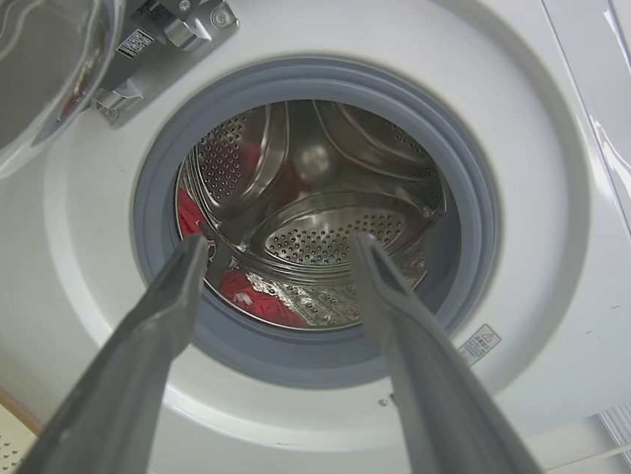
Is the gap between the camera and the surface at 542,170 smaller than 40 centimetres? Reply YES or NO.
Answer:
YES
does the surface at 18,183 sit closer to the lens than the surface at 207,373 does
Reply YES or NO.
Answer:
YES
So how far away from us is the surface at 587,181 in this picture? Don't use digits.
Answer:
Thirty centimetres
